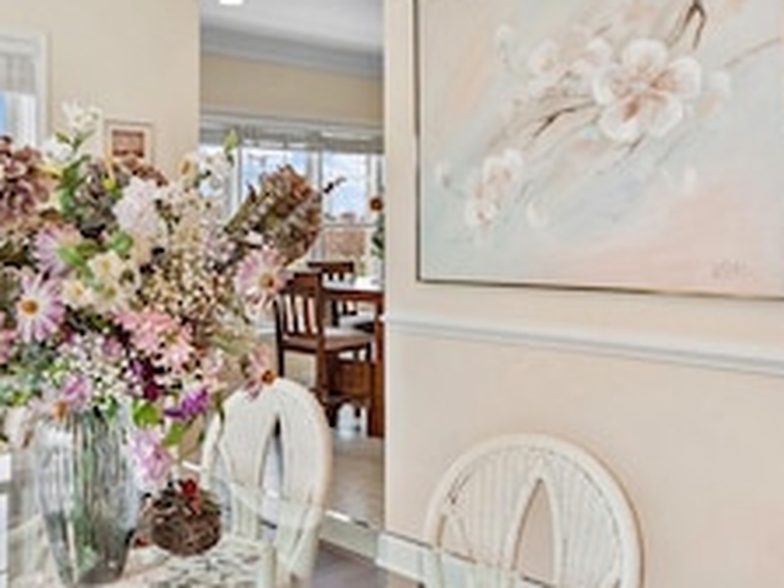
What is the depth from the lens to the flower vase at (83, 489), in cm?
167.2
